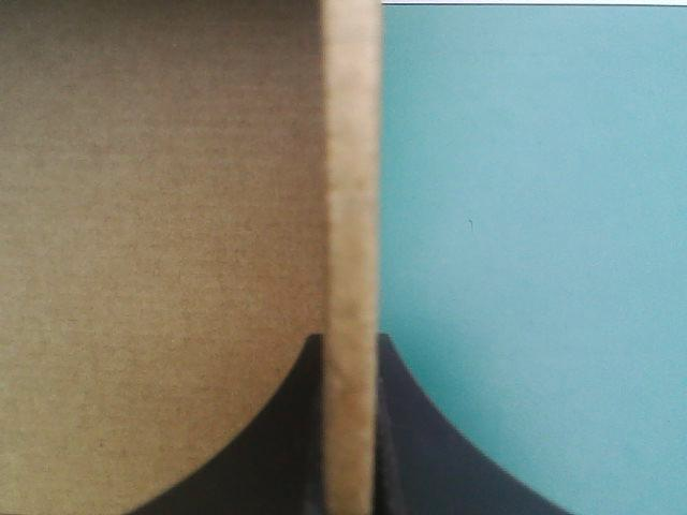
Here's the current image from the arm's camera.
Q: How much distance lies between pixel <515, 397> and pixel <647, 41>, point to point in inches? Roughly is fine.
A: Close to 12 inches.
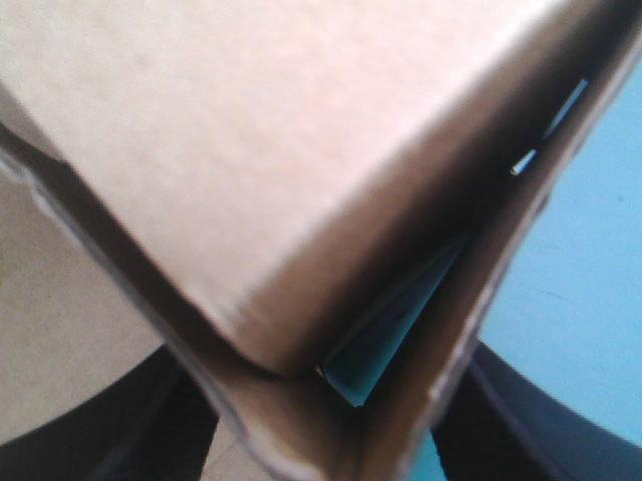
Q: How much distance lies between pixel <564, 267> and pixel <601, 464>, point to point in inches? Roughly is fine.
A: Close to 7 inches.
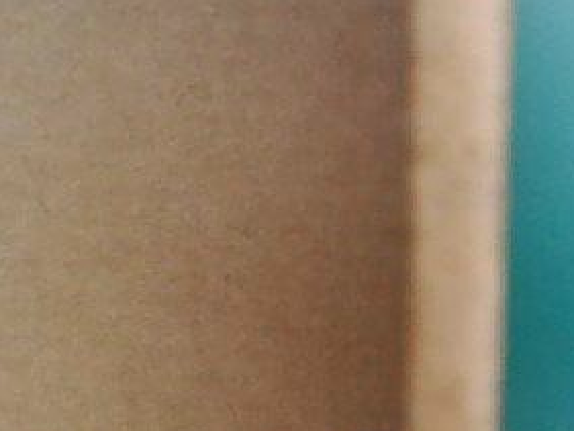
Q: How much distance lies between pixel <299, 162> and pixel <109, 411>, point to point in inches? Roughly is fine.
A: Close to 2 inches.
